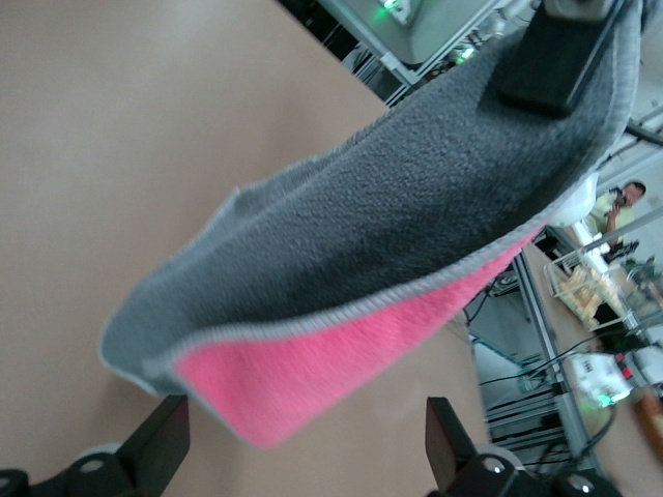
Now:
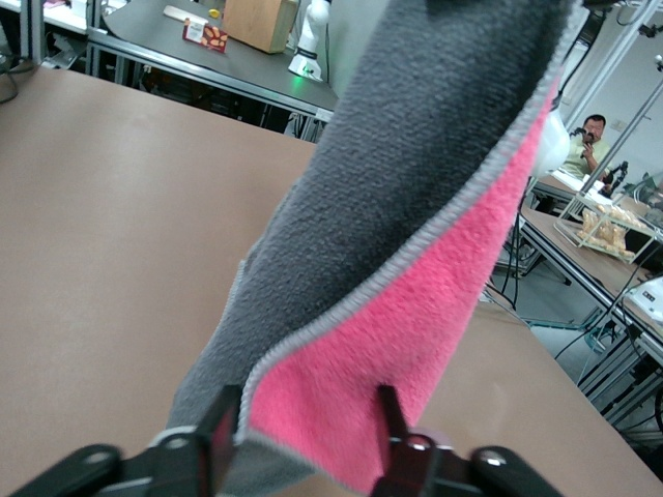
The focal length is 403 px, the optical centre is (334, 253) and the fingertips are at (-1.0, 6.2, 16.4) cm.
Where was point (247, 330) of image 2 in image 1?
[217, 276]
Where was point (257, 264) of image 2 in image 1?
[249, 227]
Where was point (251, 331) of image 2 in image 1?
[220, 281]
